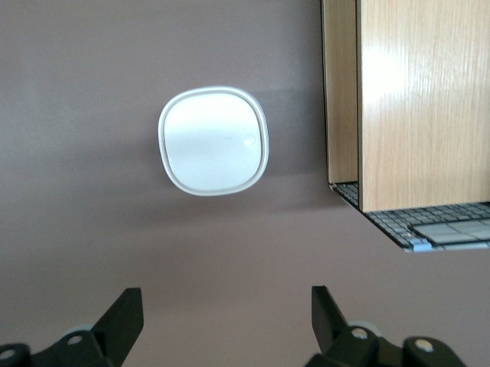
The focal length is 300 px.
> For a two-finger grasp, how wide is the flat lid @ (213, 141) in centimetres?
13.1 centimeters.
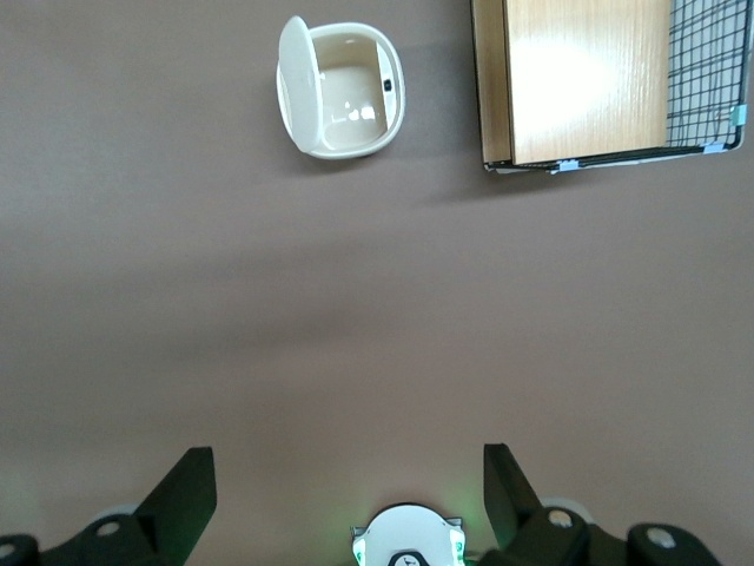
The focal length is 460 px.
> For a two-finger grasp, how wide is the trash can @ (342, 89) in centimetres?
13.2 centimeters.
